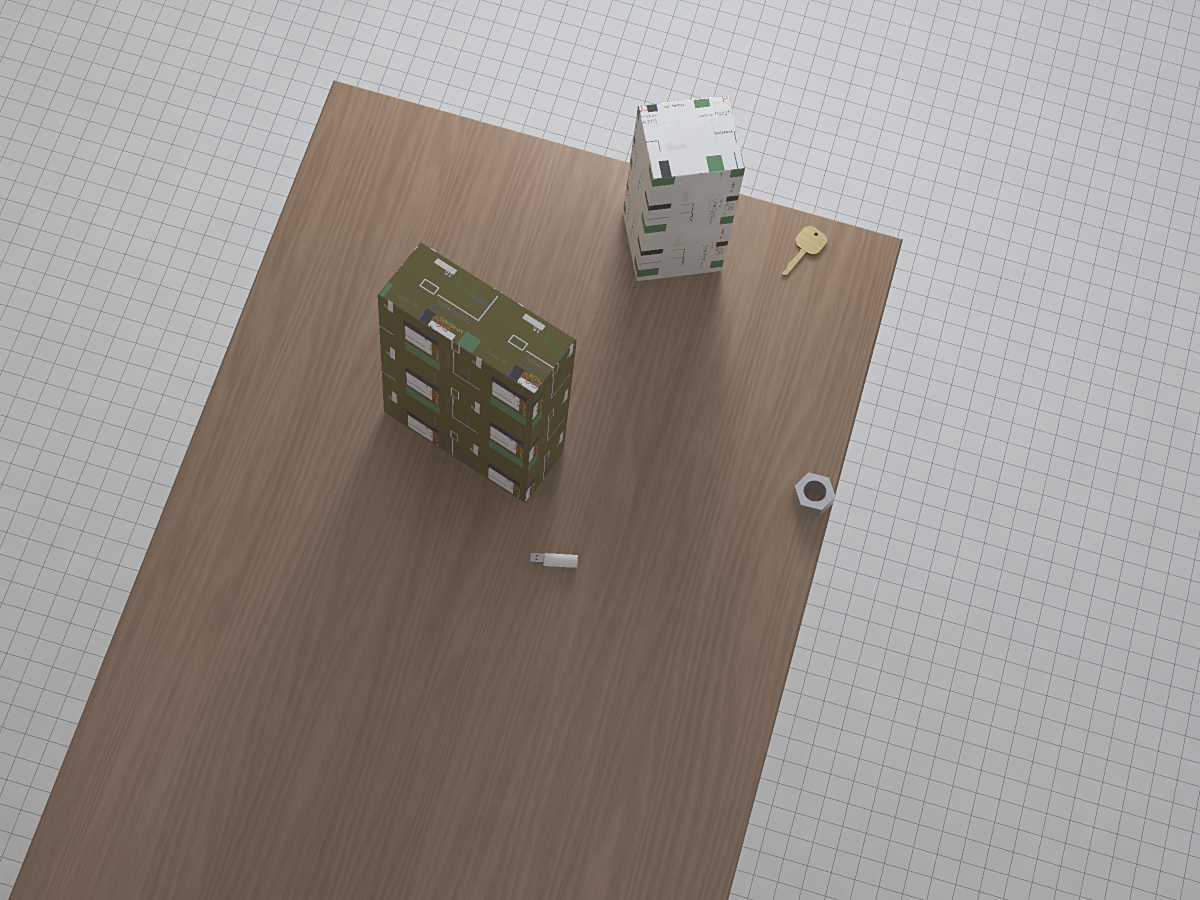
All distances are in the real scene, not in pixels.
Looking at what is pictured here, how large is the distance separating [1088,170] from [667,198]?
1186 millimetres

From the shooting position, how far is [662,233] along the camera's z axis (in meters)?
2.052

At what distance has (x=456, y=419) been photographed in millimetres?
1970

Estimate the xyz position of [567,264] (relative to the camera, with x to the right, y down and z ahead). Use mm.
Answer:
(-30, -171, 2132)

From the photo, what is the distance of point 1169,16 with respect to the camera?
3126 mm

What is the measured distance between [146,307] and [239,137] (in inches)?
10.49

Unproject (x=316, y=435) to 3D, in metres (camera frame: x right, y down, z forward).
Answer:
(-0.251, -0.013, 2.047)

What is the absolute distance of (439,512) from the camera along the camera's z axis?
2.024 meters

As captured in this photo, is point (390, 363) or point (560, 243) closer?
point (390, 363)

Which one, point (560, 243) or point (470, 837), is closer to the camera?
point (470, 837)

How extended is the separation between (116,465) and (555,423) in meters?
0.975

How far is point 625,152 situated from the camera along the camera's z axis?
2.987 m

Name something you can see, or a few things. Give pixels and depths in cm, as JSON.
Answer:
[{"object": "key", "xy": [807, 245], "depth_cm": 215.2}]

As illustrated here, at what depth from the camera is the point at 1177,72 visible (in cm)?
309.0

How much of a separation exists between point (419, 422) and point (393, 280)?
0.662 ft

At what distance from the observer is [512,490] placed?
2.025 meters

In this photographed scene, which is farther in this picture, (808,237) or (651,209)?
(808,237)

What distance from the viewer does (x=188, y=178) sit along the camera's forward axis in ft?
9.616
